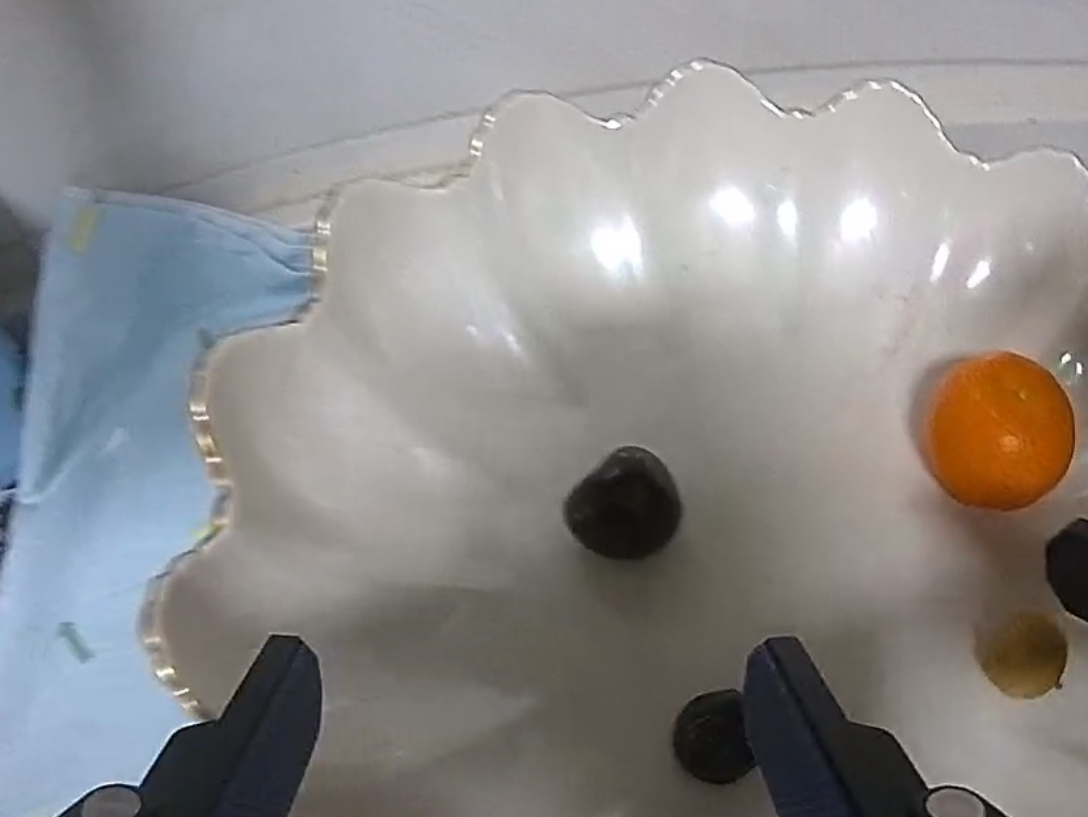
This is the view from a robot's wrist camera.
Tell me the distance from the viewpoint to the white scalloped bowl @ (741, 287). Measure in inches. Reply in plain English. From the viewpoint of this photo, the white scalloped bowl @ (741, 287) is 9.7 in away.
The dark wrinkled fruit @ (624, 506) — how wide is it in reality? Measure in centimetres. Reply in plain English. Edge to edge, the dark wrinkled fruit @ (624, 506) spans 2.8 cm.
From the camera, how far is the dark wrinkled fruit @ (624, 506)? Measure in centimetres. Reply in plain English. The dark wrinkled fruit @ (624, 506) appears at a camera distance of 19.5 cm.
